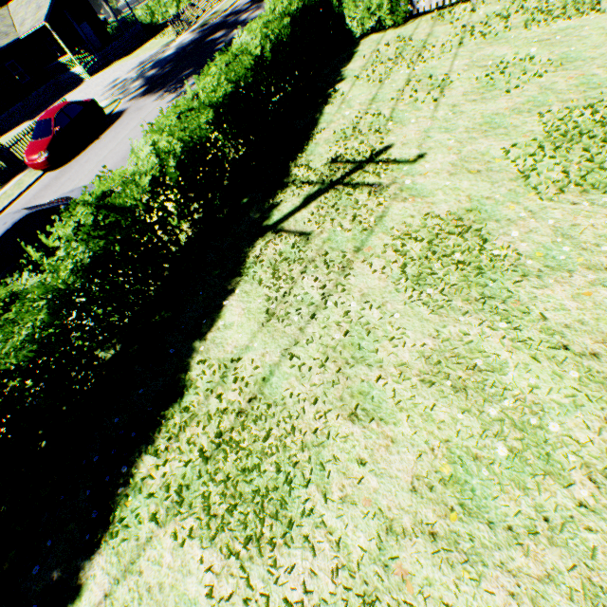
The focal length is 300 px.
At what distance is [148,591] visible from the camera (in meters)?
3.44

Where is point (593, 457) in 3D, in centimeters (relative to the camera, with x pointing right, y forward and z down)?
(271, 283, 144)

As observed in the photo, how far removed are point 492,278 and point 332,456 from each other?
3180mm

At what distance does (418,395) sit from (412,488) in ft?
3.24

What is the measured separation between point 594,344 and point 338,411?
2958 millimetres

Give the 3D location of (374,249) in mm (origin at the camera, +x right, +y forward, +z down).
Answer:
(1206, 5180, -915)

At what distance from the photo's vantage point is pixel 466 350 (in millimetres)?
3711

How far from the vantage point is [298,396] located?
4148 mm

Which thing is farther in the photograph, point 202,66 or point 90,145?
point 202,66

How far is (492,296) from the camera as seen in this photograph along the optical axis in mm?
4031

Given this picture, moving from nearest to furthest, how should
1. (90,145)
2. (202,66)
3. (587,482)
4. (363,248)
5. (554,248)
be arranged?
(587,482) < (554,248) < (363,248) < (90,145) < (202,66)

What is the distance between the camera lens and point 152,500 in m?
4.02

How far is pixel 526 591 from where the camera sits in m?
2.50

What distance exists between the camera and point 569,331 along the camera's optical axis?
3498mm

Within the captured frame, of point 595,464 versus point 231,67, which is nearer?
point 595,464

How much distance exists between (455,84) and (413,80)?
4.20 feet

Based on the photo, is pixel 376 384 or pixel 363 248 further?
pixel 363 248

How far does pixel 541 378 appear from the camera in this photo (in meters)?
3.33

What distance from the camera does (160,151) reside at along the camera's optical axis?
5.59 metres

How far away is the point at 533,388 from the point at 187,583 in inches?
172

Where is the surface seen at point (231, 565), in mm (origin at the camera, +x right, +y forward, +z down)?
(-776, 3287, 2840)

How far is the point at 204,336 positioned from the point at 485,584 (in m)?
4.69

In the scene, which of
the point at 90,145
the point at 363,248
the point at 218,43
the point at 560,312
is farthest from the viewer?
the point at 218,43
